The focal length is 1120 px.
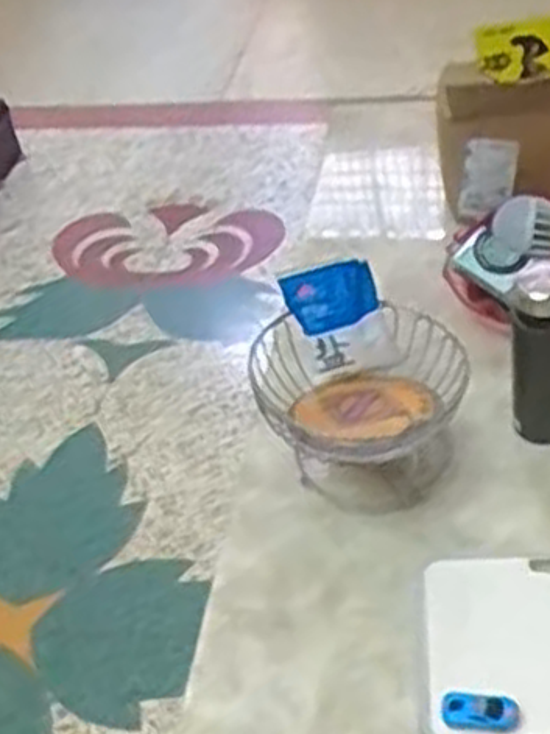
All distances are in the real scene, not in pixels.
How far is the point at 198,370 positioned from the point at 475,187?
2.626 ft

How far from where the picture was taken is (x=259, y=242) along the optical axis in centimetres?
248.4

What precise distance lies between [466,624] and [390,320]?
0.408 m

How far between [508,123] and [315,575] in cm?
69.3

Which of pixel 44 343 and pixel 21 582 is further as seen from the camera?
pixel 44 343

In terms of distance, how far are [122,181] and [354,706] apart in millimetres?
1882

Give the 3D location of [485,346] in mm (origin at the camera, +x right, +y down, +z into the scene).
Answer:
(279, -27, 1465)

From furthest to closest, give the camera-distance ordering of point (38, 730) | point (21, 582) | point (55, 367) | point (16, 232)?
point (16, 232) > point (55, 367) > point (21, 582) > point (38, 730)

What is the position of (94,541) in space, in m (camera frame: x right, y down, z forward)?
(-0.311, 0.302, 1.948)

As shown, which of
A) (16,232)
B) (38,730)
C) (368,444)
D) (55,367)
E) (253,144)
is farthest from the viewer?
(253,144)

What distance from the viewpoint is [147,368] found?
2265 mm

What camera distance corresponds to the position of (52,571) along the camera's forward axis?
191.8 cm

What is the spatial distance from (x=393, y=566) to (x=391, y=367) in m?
0.252

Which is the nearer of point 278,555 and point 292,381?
point 278,555

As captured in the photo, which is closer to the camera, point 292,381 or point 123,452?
point 292,381

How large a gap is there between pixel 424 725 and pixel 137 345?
1.380 metres

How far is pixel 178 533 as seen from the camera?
1938 millimetres

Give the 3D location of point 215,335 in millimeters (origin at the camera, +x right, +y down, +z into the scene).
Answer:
(-119, -63, 2302)

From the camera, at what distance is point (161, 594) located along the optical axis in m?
1.851

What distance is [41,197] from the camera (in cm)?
268.3

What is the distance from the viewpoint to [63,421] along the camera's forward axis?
7.084ft

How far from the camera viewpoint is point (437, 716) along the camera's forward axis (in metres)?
1.066

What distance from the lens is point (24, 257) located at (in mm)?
2528
